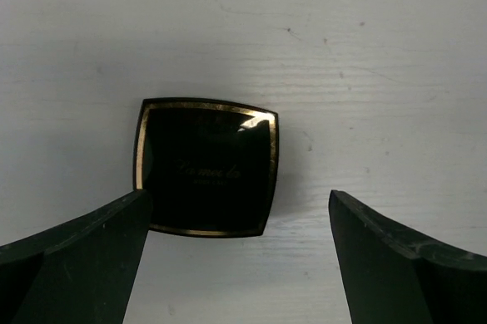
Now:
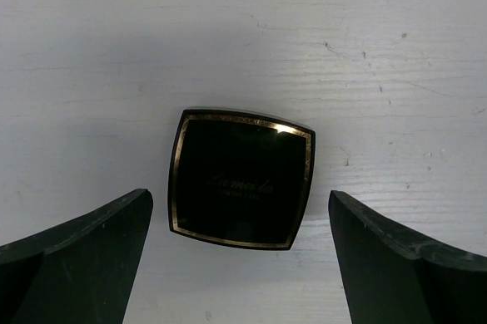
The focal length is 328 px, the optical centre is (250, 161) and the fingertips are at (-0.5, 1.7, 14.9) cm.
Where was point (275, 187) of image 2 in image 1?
[243, 171]
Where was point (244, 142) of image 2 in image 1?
[208, 127]
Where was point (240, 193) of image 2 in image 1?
[208, 181]
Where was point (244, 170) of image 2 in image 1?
[209, 156]
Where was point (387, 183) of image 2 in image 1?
[348, 167]
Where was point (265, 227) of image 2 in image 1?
[233, 212]
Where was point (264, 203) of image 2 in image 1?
[231, 189]
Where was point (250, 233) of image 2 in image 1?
[218, 221]
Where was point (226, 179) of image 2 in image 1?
[193, 167]
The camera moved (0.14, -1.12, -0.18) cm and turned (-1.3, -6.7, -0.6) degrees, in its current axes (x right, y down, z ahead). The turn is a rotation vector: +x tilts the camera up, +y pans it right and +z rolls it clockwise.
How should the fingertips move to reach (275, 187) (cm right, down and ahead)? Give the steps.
Match in image 1: (243, 171)
Lens distortion: small
Corrected for the turn = (243, 171) rotated by (1.3, 6.7, 0.6) degrees = (281, 164)
Parallax in y = 164 - 187 = -23 px
Pixels from centre = 164 - 161 = 3 px
Depth = (focal length · move down - pixels from centre · move ahead) / parallax = (328 · (-1.12) - 3 · (-0.18)) / (-23) = (-367.36 - (-0.54)) / (-23) = -366.82 / (-23) = 15.9 cm
Right of the camera = (x - centre x) · depth / focal length = (275 - 250) · 15.9 / 328 = 1.2 cm
Down from the camera = (y - centre y) · depth / focal length = (187 - 161) · 15.9 / 328 = 1.3 cm
From the fingertips = (right, down, depth) - fingertips = (1.2, 1.3, 15.9) - (-0.5, 1.7, 14.9) = (1.7, -0.4, 1.0) cm
Would the fingertips close on that exact spot? maybe
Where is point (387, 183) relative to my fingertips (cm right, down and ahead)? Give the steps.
Match in image 1: (348, 167)
Lens distortion: small
Corrected for the turn = (348, 167) rotated by (1.3, 6.7, 0.6) degrees = (391, 161)
Parallax in y = 161 - 183 = -22 px
Pixels from centre = 161 - 161 = 0 px
Depth = (focal length · move down - pixels from centre · move ahead) / parallax = (328 · (-1.12) - 0 · (-0.18)) / (-22) = (-367.36 - 0) / (-22) = -367.36 / (-22) = 16.7 cm
Right of the camera = (x - centre x) · depth / focal length = (387 - 250) · 16.7 / 328 = 7.0 cm
Down from the camera = (y - centre y) · depth / focal length = (183 - 161) · 16.7 / 328 = 1.1 cm
From the fingertips = (right, down, depth) - fingertips = (7.0, 1.1, 16.7) - (-0.5, 1.7, 14.9) = (7.5, -0.6, 1.8) cm
Would the fingertips close on that exact spot? no
